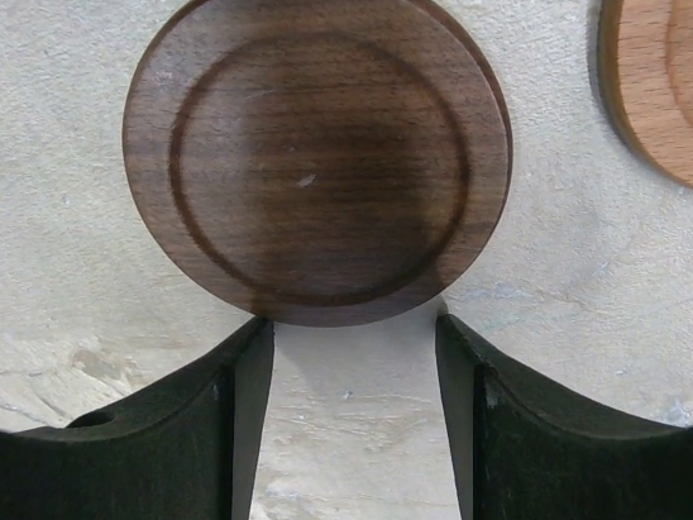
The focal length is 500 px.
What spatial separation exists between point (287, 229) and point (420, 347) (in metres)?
0.060

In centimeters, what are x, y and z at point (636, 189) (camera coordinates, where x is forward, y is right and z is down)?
(12.2, 7.3, -1.8)

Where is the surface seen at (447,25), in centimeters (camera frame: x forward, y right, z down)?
(9.8, 2.0, -4.6)

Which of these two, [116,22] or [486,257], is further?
[486,257]

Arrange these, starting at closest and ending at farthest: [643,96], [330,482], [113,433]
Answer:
[113,433], [643,96], [330,482]

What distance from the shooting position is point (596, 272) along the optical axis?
0.451 ft

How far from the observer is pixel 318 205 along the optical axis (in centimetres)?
12.1

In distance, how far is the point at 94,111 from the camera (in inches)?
4.51

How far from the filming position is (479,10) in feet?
0.329

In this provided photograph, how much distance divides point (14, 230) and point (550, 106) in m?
0.140

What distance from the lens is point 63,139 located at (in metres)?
0.119

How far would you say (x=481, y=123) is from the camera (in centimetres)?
10.8

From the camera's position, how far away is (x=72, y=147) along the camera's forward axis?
12.0cm

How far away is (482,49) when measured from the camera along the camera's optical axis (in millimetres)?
105

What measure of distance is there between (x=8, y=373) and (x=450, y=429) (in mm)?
148

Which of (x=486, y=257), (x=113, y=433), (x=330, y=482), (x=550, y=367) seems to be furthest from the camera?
(x=330, y=482)

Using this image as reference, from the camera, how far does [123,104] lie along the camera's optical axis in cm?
11.4

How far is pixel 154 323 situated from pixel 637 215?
14.0 centimetres

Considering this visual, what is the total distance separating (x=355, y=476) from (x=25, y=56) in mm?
176

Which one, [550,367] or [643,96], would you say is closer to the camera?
[643,96]

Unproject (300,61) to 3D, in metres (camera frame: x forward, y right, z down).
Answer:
(0.102, -0.009, -0.040)

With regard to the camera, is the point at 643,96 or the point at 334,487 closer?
the point at 643,96

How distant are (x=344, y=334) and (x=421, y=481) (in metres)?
0.089
